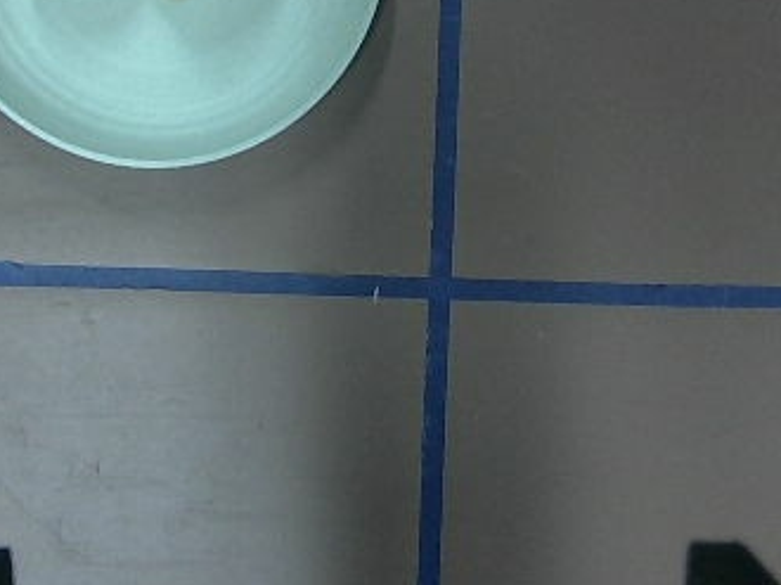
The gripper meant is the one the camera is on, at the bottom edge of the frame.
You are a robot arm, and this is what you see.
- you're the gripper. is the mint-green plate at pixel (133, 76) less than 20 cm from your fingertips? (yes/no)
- no
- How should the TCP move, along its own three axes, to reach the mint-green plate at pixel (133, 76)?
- left 6.8 cm, up 6.7 cm and forward 33.9 cm
